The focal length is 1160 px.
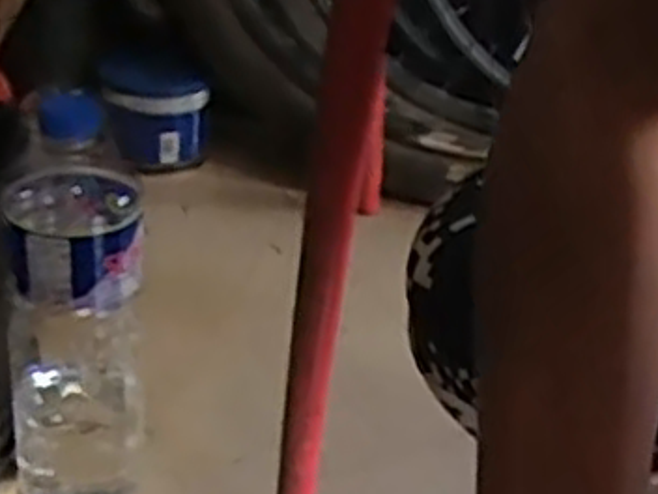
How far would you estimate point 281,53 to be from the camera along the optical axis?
110.8 cm

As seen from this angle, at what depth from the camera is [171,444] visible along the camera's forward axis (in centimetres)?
80.5

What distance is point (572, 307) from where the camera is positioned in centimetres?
38.9

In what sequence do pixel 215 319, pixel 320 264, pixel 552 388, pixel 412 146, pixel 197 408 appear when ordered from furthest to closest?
pixel 412 146, pixel 215 319, pixel 197 408, pixel 320 264, pixel 552 388

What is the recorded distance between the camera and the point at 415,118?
42.47 inches

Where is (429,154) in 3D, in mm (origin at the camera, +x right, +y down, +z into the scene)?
(94, -87, 1089)

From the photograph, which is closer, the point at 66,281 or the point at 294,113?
the point at 66,281

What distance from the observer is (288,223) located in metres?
1.06

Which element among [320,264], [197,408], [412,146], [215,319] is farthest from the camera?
[412,146]

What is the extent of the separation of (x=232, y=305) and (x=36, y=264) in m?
0.35

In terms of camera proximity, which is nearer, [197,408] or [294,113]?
[197,408]

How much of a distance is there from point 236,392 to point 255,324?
0.09 metres

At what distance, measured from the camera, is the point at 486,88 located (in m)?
1.18

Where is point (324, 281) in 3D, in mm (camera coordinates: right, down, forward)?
(-2, 18, 616)

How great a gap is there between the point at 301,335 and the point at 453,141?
0.51 metres

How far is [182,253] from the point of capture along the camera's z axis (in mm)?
1020

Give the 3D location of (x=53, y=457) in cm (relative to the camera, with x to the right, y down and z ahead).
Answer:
(-17.7, 13.5, 75.1)

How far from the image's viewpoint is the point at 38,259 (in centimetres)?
62.5

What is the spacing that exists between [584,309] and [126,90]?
30.66 inches

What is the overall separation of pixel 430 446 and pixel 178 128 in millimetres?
459

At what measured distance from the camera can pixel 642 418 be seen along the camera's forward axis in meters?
0.40

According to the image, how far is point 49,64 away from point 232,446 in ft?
1.51

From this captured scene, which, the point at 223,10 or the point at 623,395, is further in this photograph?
the point at 223,10
